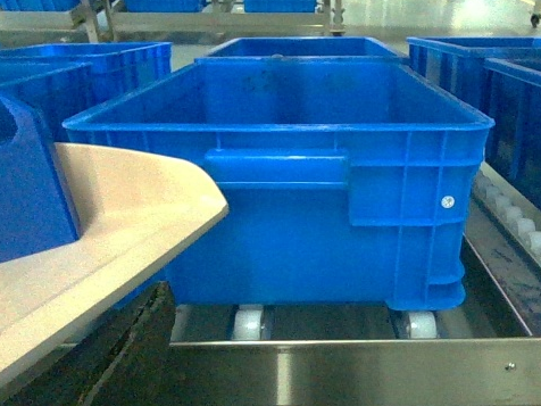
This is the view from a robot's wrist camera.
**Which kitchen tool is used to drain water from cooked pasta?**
A colander

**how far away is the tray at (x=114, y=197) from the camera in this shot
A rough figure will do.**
32 cm

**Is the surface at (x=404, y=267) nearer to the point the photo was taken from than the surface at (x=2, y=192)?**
No

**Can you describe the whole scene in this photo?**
Several blue plastic bins sit in rows on a metal structure fitted with pale rollers. One large bin fills the middle, with others beside and behind it. A curved cream-coloured piece and something dark and textured reach in from the lower left.

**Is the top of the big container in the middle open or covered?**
Open

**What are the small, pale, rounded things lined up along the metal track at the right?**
They look like rollers on a conveyor or rack.

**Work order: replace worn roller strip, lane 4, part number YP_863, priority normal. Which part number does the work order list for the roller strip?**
The work order lists part number YP_863.

